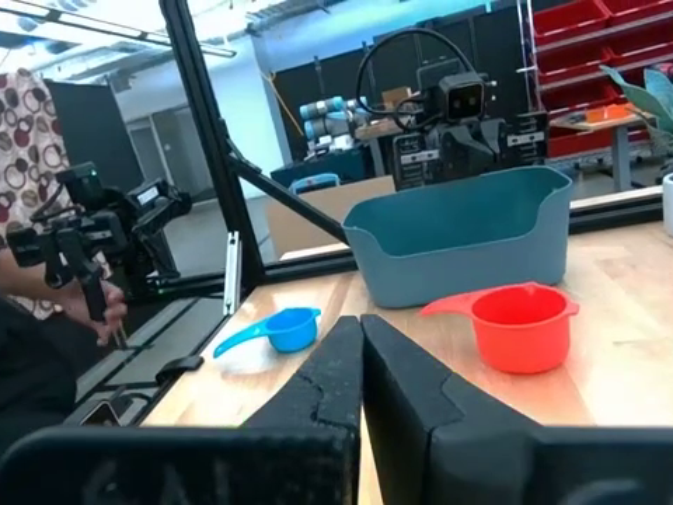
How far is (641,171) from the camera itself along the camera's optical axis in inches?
113.21

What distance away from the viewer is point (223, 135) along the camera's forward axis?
75.6cm

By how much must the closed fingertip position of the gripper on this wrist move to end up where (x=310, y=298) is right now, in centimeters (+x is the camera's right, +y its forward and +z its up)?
(-4.5, 59.2, -5.1)

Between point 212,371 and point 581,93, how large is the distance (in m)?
3.355

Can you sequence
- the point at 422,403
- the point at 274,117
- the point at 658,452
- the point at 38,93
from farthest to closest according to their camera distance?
1. the point at 274,117
2. the point at 38,93
3. the point at 422,403
4. the point at 658,452

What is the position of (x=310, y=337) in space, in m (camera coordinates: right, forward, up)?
(-0.032, 0.547, -0.102)

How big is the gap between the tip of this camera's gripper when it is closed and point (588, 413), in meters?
0.316

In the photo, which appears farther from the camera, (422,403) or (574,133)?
(574,133)

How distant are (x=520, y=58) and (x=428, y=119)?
3.096 m

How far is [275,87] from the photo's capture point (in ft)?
10.925

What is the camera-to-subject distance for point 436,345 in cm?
48.7

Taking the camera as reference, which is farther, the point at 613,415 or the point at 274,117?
the point at 274,117

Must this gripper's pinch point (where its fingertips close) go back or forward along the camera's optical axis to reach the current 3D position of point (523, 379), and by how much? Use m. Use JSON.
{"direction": "forward", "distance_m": 0.291}

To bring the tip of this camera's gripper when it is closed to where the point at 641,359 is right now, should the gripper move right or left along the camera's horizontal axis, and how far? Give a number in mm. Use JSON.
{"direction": "right", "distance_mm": 251}

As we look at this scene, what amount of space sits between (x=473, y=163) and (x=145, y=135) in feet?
13.397

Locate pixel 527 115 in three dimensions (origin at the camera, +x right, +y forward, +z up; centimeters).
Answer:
(23.0, 56.1, 16.5)

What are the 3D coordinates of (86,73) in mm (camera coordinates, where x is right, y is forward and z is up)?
(-2203, 3862, 1573)

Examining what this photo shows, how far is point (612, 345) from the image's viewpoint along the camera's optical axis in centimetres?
42.0

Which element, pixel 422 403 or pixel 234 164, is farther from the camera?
pixel 234 164

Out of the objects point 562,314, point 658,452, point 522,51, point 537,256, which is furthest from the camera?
point 522,51

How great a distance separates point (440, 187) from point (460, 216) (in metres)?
0.051

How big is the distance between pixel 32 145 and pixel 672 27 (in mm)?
3911

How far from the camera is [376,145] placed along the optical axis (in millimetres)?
2446

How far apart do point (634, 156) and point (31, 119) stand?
11.722ft

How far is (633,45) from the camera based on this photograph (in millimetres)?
3049

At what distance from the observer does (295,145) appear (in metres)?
3.336

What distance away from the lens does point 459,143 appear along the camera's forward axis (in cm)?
54.3
